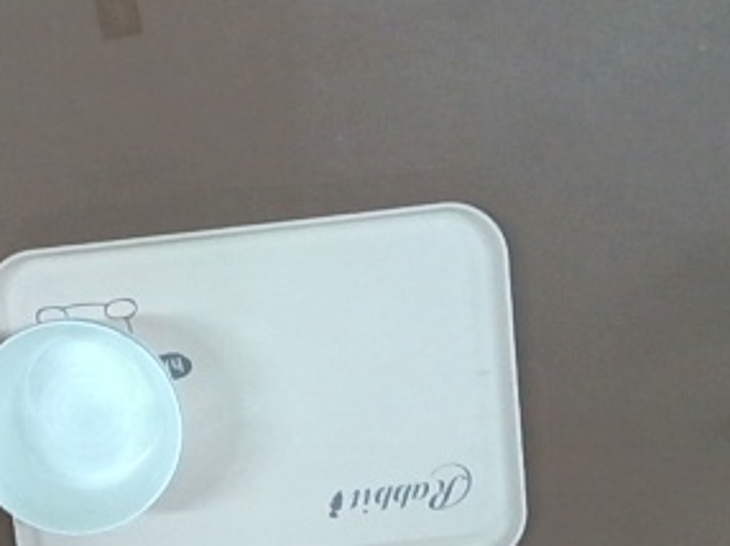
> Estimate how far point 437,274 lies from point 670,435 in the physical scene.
Approximately 17.1 cm
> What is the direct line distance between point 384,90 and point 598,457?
Approximately 25.3 cm
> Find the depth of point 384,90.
Approximately 57.5 cm
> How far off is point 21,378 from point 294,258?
Approximately 17.1 cm
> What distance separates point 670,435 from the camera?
Approximately 61.7 cm
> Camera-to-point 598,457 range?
Approximately 61.3 cm
